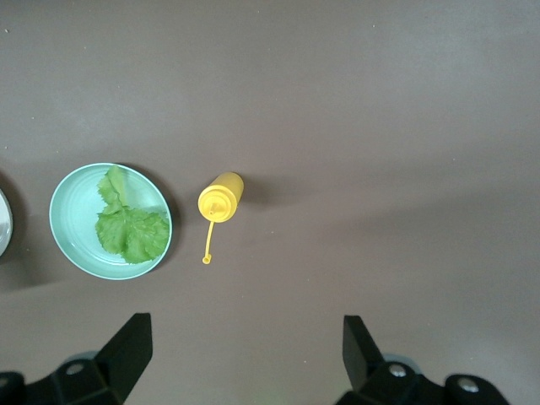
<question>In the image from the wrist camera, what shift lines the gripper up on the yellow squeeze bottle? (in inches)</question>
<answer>left by 1.9, then up by 1.6</answer>
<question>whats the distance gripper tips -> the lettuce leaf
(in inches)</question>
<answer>17.2</answer>
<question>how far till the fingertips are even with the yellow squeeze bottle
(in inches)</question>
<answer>9.3</answer>
